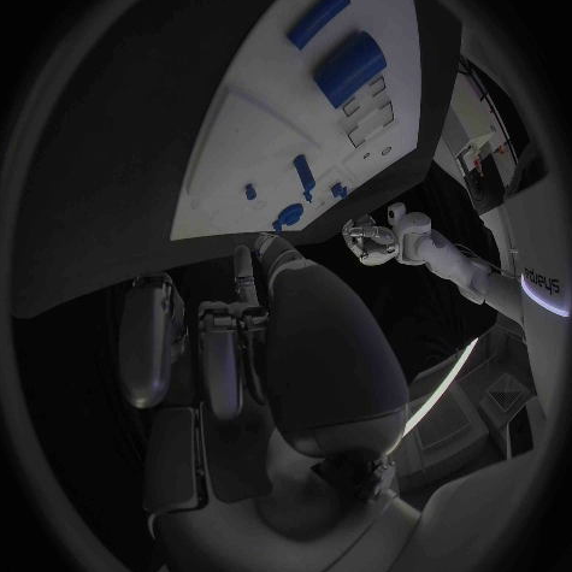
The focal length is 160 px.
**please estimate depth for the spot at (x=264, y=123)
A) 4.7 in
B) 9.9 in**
A

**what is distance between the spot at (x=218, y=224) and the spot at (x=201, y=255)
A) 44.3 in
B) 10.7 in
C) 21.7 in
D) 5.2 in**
D

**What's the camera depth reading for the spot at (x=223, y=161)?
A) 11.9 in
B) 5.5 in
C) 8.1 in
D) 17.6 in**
B

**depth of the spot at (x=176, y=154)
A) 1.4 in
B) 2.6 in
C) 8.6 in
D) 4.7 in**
D

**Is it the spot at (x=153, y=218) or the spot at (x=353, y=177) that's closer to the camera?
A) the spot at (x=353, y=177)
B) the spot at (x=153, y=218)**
B

